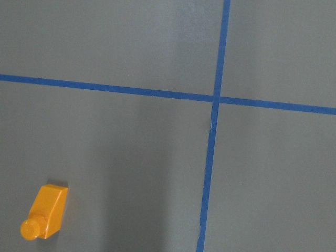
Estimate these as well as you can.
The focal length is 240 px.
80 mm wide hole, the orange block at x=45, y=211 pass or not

Yes.

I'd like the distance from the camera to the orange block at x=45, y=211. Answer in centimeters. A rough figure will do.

33 cm.

